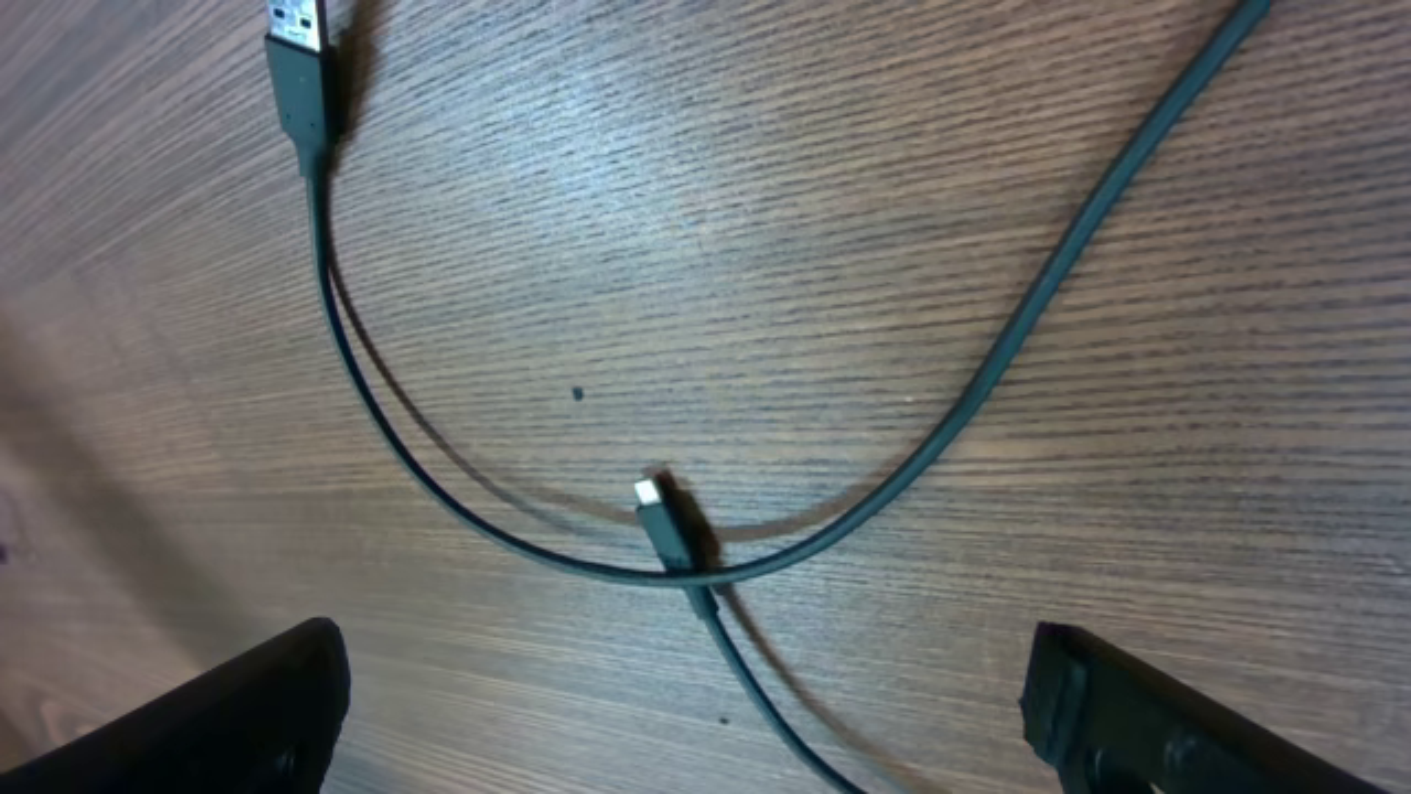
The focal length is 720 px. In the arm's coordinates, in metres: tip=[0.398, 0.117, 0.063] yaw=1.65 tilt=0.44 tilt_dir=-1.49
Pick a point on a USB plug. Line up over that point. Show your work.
USB plug: pixel (298, 45)
Where the gripper would land: (844, 427)
Error right in the picture ≈ -0.133 m
Error up in the picture ≈ 0.077 m
Picture right, in the arm's axes = (cos(yaw), sin(yaw)) = (cos(1.65), sin(1.65)) = (-0.079, 0.997)
Picture up, in the arm's axes = (-sin(yaw), cos(yaw)) = (-0.997, -0.079)
Move = error right * picture right + error up * picture up = -0.133 * (-0.079, 0.997) + 0.077 * (-0.997, -0.079) = (-0.066, -0.139) m
Target = tip + move = (0.398, 0.117) + (-0.066, -0.139) = (0.332, -0.022) m
Distance to move = sqrt((-0.066)^2 + (-0.139)^2) = 0.154 m
Lined up before the move (within 0.02 m)? 0.154 >= 0.02, so no
